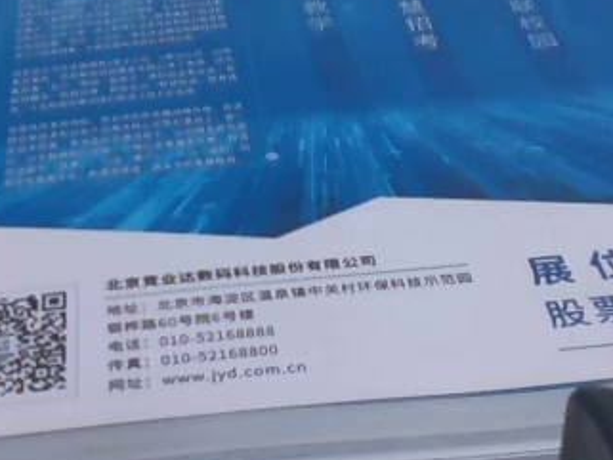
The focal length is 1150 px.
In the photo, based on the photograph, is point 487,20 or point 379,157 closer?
point 379,157

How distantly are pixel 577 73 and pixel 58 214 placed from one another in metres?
0.134

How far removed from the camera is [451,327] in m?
0.234

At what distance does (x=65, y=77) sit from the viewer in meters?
0.302

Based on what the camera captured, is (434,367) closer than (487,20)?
Yes

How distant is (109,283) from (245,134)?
0.191ft

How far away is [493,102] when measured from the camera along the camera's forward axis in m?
0.289

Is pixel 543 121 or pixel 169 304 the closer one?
pixel 169 304

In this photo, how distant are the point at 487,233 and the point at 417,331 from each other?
0.033 meters

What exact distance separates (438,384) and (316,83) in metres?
0.102

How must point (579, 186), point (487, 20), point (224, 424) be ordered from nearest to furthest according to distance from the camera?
point (224, 424)
point (579, 186)
point (487, 20)

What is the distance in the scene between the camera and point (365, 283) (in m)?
0.243

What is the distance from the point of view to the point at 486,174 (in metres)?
0.269

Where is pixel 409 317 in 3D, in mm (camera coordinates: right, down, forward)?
(21, 18, 237)

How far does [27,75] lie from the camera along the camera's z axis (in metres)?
0.303

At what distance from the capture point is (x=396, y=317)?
0.776 feet

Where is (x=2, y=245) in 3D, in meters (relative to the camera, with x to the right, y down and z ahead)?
(-0.067, 0.003, 0.253)

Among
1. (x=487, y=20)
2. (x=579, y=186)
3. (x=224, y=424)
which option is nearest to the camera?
(x=224, y=424)

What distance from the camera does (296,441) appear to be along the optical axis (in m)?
0.227

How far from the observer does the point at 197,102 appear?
29.2 cm

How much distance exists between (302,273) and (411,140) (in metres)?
0.052

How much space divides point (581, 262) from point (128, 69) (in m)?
0.128

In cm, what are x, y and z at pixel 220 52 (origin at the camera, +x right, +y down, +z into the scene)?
(-2.3, -4.8, 30.9)
